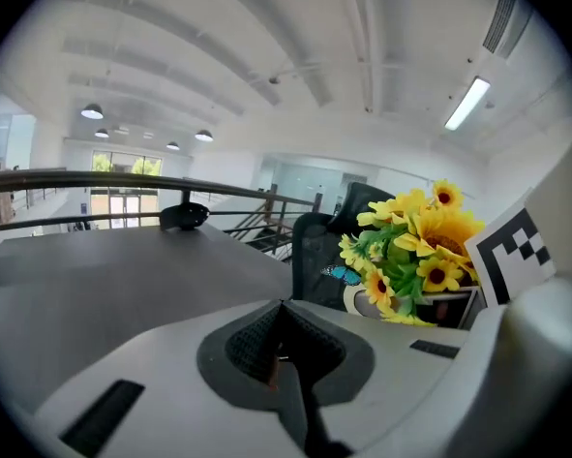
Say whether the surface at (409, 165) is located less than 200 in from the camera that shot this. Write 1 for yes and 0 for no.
1
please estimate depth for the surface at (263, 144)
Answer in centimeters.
~415.2 cm
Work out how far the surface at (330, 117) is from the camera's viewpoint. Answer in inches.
~128.5 in
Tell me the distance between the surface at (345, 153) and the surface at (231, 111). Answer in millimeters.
~3777 mm
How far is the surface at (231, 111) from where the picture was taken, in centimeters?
~386.8 cm
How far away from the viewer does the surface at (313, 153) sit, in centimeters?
~358.3 cm
